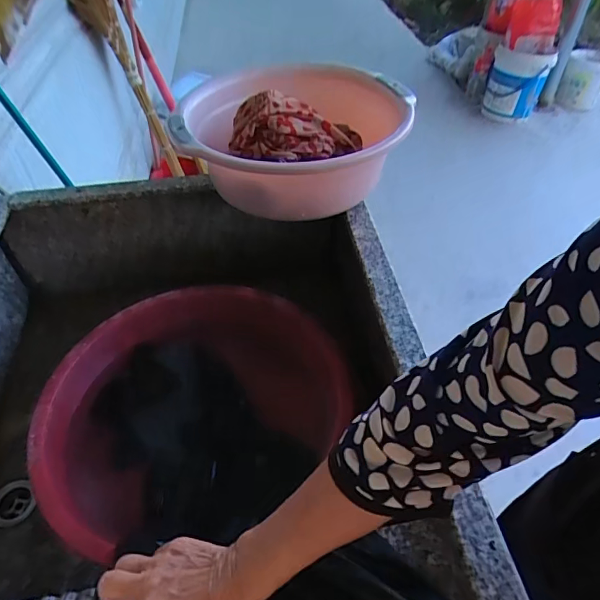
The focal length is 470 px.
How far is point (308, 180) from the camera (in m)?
0.612
